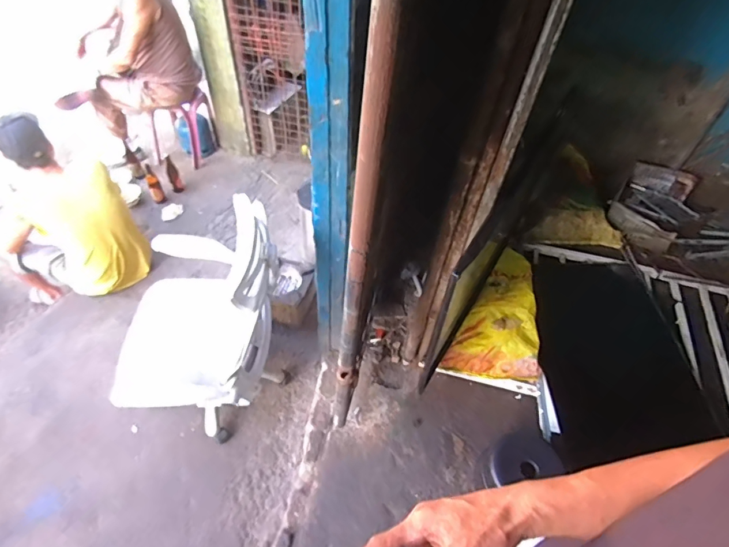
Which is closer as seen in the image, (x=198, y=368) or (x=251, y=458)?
(x=198, y=368)

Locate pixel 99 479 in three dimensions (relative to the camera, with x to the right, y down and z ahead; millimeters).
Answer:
(-936, 728, 1540)

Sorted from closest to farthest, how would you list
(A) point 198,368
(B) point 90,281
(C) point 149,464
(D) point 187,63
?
(A) point 198,368 → (C) point 149,464 → (B) point 90,281 → (D) point 187,63

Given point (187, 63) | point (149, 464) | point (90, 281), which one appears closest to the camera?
point (149, 464)

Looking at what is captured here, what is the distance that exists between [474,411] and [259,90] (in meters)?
2.044

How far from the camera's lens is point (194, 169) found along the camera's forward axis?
103.65 inches

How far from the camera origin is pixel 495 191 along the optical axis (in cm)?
106.0

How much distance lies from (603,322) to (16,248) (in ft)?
8.050

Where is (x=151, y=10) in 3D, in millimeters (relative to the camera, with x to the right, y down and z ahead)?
(-994, -1228, 2034)

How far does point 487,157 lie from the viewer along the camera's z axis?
98.8 centimetres

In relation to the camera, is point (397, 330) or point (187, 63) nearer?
point (397, 330)

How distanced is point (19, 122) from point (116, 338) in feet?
3.008

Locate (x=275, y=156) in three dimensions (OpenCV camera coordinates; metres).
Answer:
(-0.568, -0.749, 2.799)

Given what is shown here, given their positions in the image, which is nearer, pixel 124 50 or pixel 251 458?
pixel 251 458

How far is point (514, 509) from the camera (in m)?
0.369

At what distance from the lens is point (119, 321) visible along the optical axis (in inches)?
77.22

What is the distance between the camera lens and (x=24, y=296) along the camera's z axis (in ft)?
7.579

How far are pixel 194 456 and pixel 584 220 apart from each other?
185.4cm

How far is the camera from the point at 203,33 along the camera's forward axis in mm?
2323

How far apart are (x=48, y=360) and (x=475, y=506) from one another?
1.989 m

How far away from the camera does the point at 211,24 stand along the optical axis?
226.8cm

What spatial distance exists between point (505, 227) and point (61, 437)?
6.468 ft

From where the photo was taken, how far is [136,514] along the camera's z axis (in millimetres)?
1474
